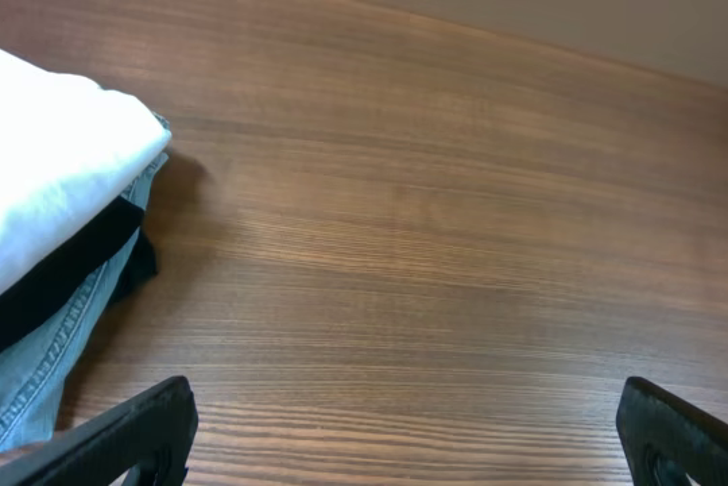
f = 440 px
Taken left-right from the claw, the fabric at (73, 137) is located 7.8 inches left.
The forward distance from the fingertips along the gripper's pointing direction to the fabric at (73, 137) is 7.3 inches.
